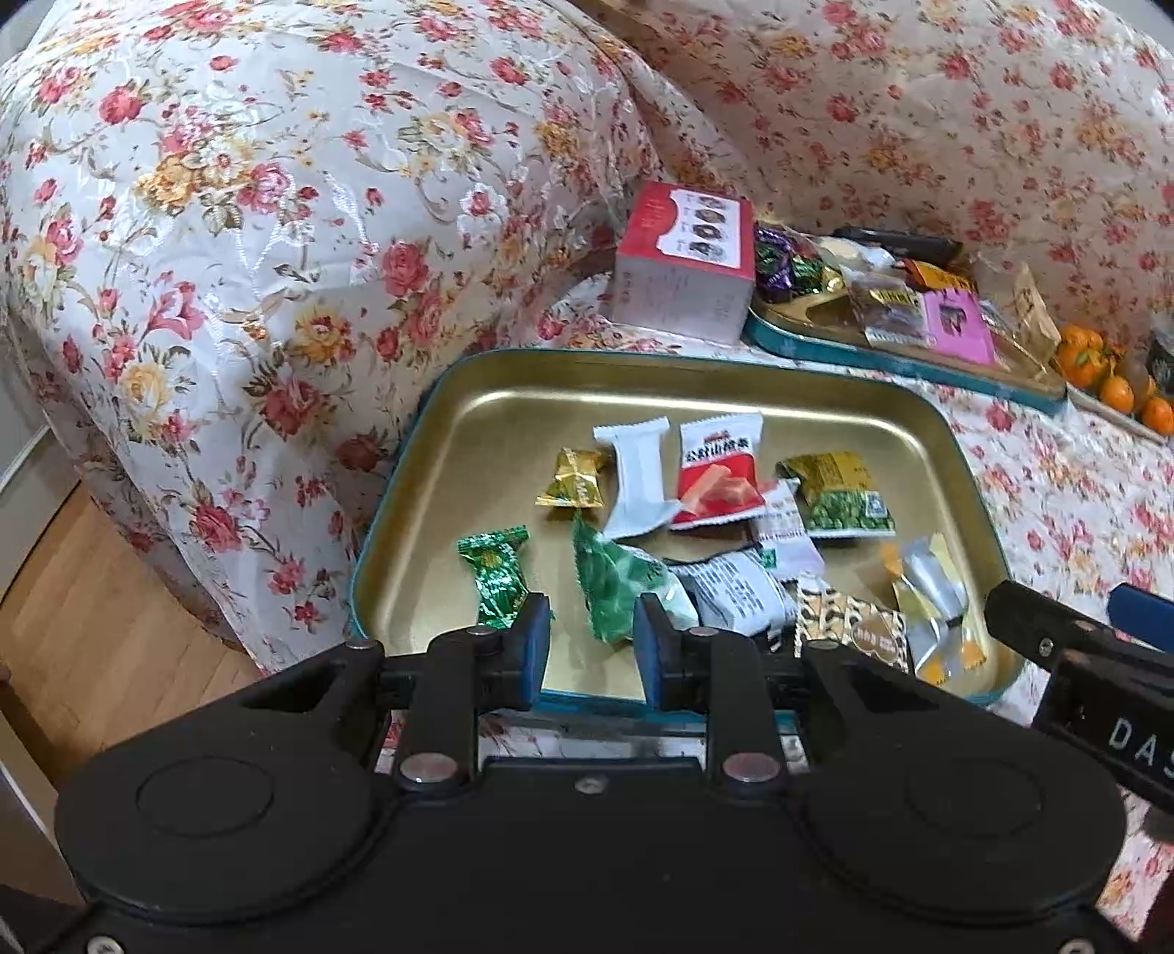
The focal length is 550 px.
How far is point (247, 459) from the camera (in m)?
0.18
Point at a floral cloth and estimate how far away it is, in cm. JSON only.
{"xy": [266, 213], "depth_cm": 17.5}
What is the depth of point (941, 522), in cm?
27.5
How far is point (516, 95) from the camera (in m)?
0.28
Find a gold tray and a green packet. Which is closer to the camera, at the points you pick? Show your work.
Gold tray: at (495, 422), depth ≈ 32.4 cm
Green packet: at (613, 571), depth ≈ 22.0 cm
Comparison: 22.0 < 32.4
Closer to the camera: green packet
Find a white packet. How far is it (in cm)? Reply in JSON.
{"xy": [642, 508], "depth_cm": 25.8}
